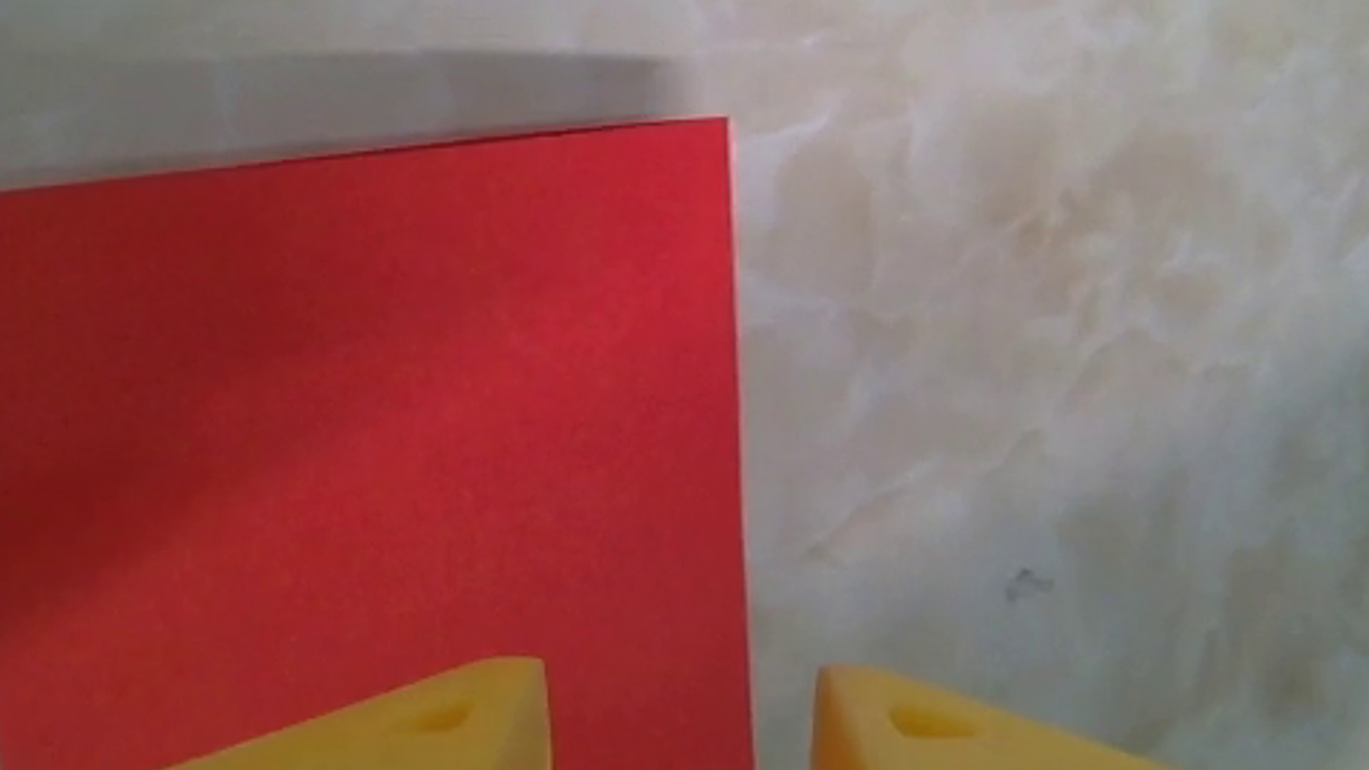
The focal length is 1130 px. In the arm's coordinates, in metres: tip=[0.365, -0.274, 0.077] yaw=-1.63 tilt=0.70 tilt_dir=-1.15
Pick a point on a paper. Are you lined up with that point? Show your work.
Paper: at (352, 412)
Going straight down, the gripper lands at: (426, 540)
Offset right in the picture ≈ -0.008 m
Offset up in the picture ≈ 0.017 m
Picture right, in the arm's axes = (cos(yaw), sin(yaw)) = (cos(-1.63), sin(-1.63)) = (-0.059, -0.998)
Picture up, in the arm's axes = (-sin(yaw), cos(yaw)) = (0.998, -0.059)
Move = offset right * picture right + offset up * picture up = -0.008 * (-0.059, -0.998) + 0.017 * (0.998, -0.059) = (0.017, 0.007) m
New position = tip + move = (0.365, -0.274) + (0.017, 0.007) = (0.382, -0.267) m
Length of the move = sqrt(0.017^2 + 0.007^2) = 0.018 m
Lined up (within 0.02 m)? 0.018 < 0.02, so yes
